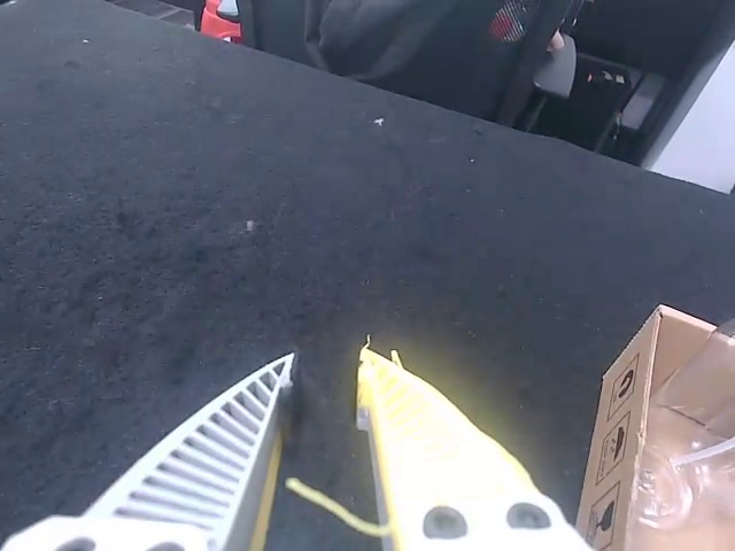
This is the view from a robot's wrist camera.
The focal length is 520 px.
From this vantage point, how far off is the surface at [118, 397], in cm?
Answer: It's roughly 21.8 cm from the lens.
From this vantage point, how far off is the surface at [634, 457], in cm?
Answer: It's roughly 16.8 cm from the lens.
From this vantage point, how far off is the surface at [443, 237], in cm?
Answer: It's roughly 31.6 cm from the lens.
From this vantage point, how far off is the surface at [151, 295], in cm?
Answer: It's roughly 25.7 cm from the lens.
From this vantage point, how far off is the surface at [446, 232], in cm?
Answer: It's roughly 31.9 cm from the lens.
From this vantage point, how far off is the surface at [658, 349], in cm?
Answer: It's roughly 23.0 cm from the lens.
